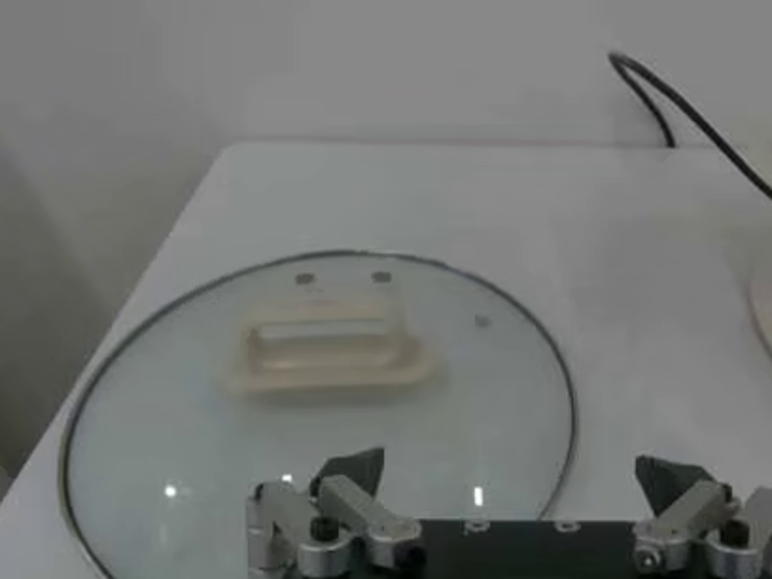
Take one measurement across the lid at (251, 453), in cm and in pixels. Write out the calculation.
Physical span ≈ 28.1 cm
Edges: (73, 534), (540, 325)
Apparent span = √((540 - 73)² + (534 - 325)²) = 512 px
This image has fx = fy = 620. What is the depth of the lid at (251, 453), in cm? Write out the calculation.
Distance from the camera = focal length · physical span / apparent span = 620 · 28.1 / 512 = 34.0 cm
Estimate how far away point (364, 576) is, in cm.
14.3
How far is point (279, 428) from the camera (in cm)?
34.1
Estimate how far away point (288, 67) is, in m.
0.577
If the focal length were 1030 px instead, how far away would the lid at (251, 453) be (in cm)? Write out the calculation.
Distance from the camera = focal length · physical span / apparent span = 1030 · 28.1 / 512 = 56.5 cm
